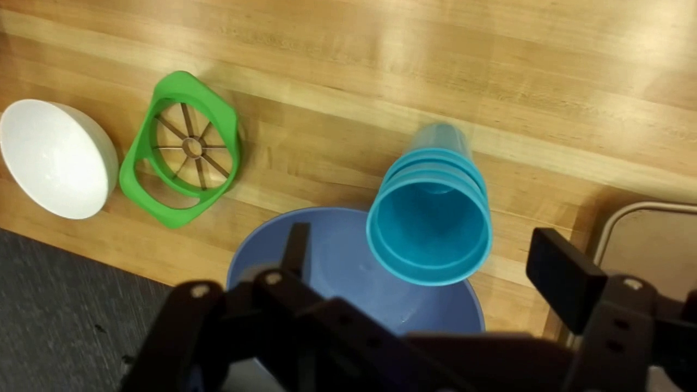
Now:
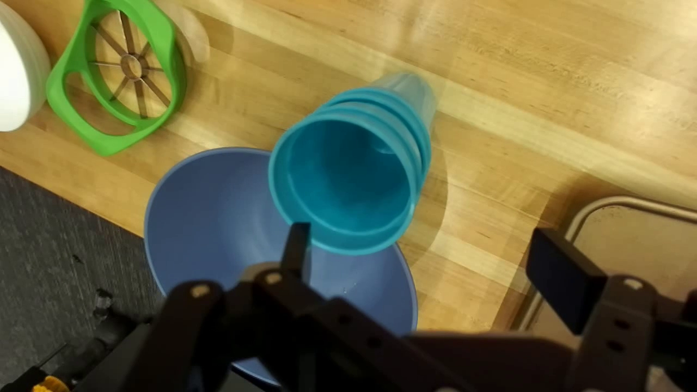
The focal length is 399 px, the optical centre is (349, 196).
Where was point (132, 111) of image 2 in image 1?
[192, 185]
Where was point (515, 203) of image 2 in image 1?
[548, 219]
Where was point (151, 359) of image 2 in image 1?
on the gripper
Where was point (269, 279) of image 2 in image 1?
on the gripper
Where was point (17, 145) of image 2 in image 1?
[81, 228]
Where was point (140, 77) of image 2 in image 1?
[200, 155]
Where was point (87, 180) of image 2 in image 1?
[149, 251]
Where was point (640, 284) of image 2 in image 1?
on the gripper
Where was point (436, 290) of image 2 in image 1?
[487, 306]
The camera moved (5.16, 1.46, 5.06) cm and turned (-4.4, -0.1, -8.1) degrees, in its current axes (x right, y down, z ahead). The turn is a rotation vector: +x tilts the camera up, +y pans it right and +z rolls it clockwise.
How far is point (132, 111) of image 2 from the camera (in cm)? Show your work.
Match in image 1: (192, 185)
Lens distortion: small
Without the rotation = (192, 185) rotated by (4.4, 0.1, 8.1) degrees = (197, 132)
Shift in x = 197 - 132 = 65 px
Pixels from centre = 197 - 349 = -152 px
Depth = (focal length * move right - pixels from centre * move ahead) / shift = (399 * 5.16 - (-152) * 5.06) / 65 = (2058.84 - (-769.12)) / 65 = 2827.96 / 65 = 43.5 cm
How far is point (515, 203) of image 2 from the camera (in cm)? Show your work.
Match in image 1: (548, 219)
Lens distortion: small
Without the rotation = (548, 219) rotated by (4.4, 0.1, 8.1) degrees = (545, 216)
Shift in x = 545 - 515 = 30 px
Pixels from centre = 545 - 349 = 196 px
Depth = (focal length * move right - pixels from centre * move ahead) / shift = (399 * 5.16 - 196 * 5.06) / 30 = (2058.84 - 991.76) / 30 = 1067.08 / 30 = 35.6 cm
